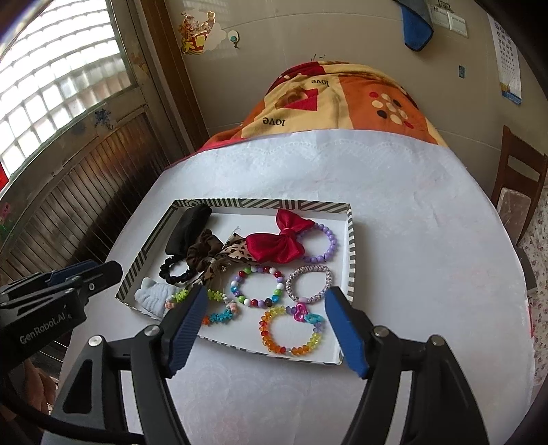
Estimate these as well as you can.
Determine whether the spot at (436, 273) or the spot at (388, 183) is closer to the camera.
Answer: the spot at (436, 273)
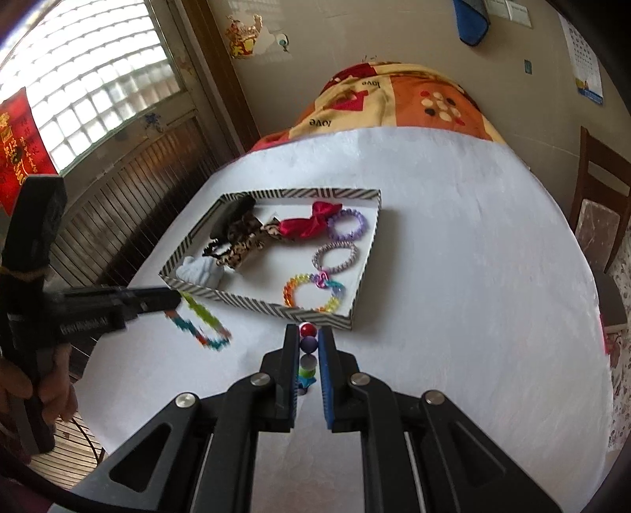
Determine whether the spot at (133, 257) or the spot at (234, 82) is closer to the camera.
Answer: the spot at (133, 257)
